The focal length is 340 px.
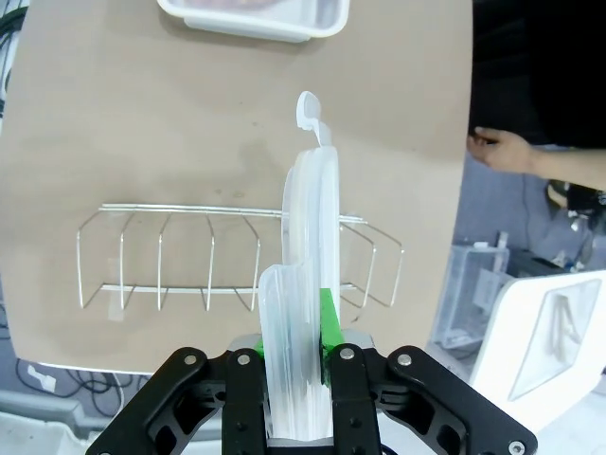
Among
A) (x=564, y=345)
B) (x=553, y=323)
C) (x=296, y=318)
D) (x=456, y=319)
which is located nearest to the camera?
(x=296, y=318)

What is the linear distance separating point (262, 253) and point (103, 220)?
0.595 feet

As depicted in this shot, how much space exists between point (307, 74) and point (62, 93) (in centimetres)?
27.3

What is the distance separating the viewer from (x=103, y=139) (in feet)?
1.001

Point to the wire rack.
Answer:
(237, 261)

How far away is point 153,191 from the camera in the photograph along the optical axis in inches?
13.18

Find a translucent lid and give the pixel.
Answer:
[307,275]

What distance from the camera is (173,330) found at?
1.222 ft

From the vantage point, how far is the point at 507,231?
1802 millimetres

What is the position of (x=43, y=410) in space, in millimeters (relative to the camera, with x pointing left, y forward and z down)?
(1174, 1078, 792)

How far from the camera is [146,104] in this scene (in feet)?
1.025

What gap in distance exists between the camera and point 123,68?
0.966 ft

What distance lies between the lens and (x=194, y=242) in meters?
0.361

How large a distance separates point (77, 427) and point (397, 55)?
176.5 cm

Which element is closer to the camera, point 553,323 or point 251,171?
point 251,171

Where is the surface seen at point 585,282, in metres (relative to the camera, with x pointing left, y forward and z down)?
(-0.777, 0.717, 0.130)

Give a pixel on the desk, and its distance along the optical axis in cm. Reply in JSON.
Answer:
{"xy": [143, 132], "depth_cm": 31.8}

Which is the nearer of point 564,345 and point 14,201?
point 14,201

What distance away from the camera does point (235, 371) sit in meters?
0.098

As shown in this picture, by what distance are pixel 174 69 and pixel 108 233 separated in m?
0.186
